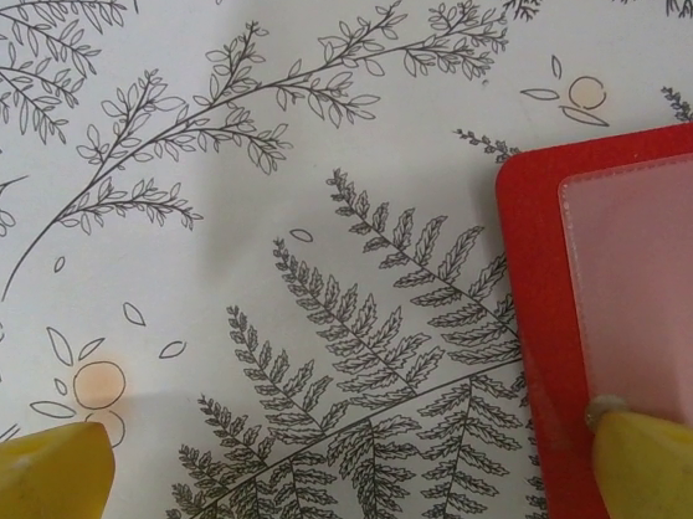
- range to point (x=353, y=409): 10 cm
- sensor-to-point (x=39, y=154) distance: 11 cm
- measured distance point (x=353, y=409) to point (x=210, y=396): 3 cm
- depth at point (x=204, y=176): 11 cm
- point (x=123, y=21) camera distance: 11 cm
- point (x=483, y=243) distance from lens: 10 cm
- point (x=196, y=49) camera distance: 11 cm
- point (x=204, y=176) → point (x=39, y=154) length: 4 cm
